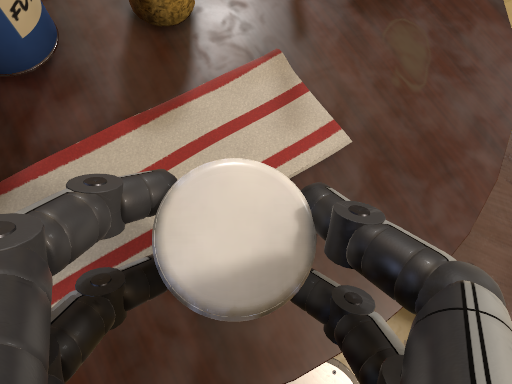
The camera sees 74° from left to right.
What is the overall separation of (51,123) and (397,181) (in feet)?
1.253

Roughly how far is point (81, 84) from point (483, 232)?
0.717 metres

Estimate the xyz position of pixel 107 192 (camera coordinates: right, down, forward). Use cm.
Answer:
(-4.4, 0.0, 9.9)

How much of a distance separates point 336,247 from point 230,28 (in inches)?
15.55

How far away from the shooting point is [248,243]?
0.354ft

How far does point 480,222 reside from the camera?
0.655 metres

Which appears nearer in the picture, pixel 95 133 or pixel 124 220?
pixel 124 220

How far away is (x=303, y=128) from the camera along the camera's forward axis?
0.386m

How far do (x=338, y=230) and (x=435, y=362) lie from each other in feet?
0.166

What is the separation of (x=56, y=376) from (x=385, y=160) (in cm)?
36.8

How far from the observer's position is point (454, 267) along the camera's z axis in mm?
79

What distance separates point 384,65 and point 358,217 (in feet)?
1.294

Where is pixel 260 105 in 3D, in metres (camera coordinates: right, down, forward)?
(0.005, -0.100, 0.390)

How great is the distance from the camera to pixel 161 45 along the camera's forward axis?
1.331ft

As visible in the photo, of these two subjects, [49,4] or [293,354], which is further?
[49,4]

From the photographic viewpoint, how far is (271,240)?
109 mm

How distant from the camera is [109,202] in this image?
10.1 cm

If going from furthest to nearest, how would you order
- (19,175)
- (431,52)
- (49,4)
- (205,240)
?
(431,52) > (49,4) > (19,175) > (205,240)

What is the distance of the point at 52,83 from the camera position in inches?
14.74

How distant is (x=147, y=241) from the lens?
32.7cm

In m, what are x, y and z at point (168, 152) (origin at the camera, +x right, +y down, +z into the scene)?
(-0.093, -0.042, 0.360)

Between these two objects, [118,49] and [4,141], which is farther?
[118,49]

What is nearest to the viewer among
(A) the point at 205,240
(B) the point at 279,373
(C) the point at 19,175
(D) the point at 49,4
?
(A) the point at 205,240
